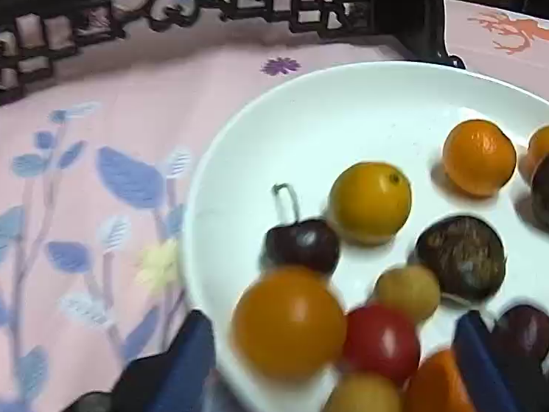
Suppose the picture is rotated 270 degrees counterclockwise. Is the orange @ (477, 152) then in the top or bottom half?
[A] top
[B] bottom
=> B
Suppose you skip the orange @ (477, 152) except when it is nearer the camera than the red cherry tomato @ (382, 342). Do you skip the orange @ (477, 152)?
[A] yes
[B] no
=> A
If this photo were flipped left to right, which half would the dark brown fruit @ (460, 248) appear in, right or left?
[A] left
[B] right
=> A
If the dark brown fruit @ (460, 248) were dragged vertically to the bottom of the photo, would the bottom-left quarter contain it?
[A] yes
[B] no
=> B
